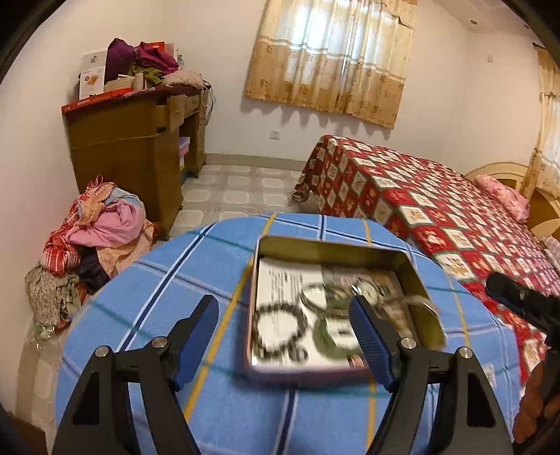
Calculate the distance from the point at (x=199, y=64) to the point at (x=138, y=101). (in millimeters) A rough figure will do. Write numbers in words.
one thousand two hundred fifteen millimetres

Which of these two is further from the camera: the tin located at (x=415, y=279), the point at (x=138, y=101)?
the point at (x=138, y=101)

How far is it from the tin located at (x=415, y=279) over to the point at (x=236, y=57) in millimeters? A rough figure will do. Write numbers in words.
two thousand ninety-three millimetres

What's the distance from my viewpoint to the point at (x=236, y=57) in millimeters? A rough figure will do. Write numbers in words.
one thousand four hundred seventy-six millimetres

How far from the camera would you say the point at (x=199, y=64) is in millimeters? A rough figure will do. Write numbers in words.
one thousand four hundred sixty millimetres

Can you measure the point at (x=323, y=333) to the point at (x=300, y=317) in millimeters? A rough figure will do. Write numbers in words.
thirty millimetres

